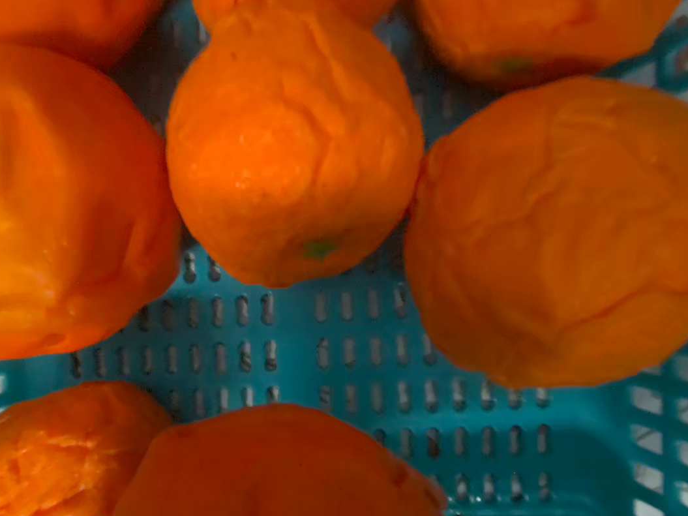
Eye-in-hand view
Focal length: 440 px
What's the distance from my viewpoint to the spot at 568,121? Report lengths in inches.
3.8
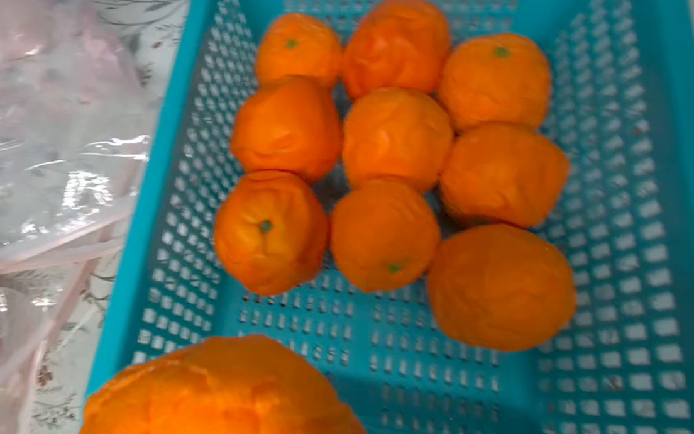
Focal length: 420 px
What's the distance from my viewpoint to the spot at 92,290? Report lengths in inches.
11.3
